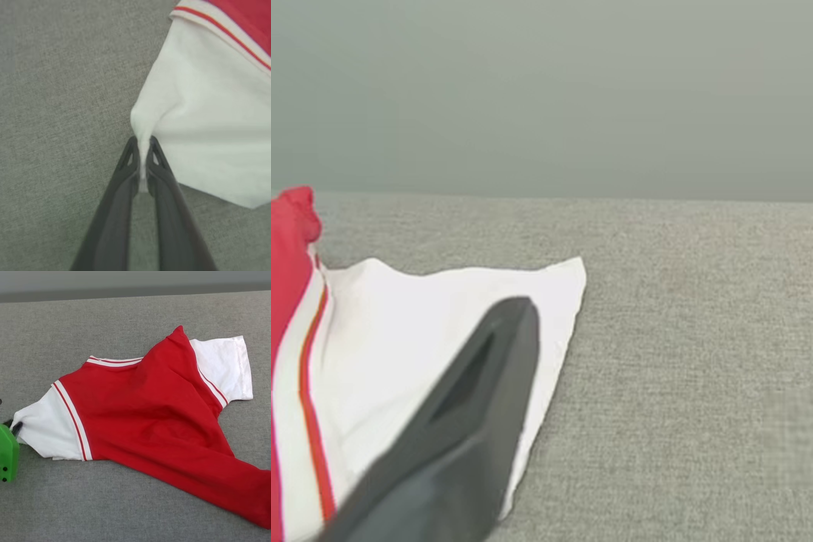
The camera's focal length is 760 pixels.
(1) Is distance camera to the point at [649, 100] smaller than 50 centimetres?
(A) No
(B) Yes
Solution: A
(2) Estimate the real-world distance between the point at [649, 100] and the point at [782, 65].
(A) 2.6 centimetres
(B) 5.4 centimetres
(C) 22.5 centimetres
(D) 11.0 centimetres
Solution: D
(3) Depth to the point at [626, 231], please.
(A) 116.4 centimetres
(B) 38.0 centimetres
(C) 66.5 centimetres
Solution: B
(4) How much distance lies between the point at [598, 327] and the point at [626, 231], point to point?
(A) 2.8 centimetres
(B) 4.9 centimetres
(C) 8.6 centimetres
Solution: C
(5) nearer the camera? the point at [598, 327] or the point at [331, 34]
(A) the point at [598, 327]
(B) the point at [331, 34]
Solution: A
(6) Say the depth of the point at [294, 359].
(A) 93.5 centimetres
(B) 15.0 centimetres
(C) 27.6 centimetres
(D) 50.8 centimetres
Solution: C
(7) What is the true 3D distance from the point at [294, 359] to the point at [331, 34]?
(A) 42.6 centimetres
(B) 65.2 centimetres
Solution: A
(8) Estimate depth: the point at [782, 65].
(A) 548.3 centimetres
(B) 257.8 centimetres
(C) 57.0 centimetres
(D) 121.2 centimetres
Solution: C
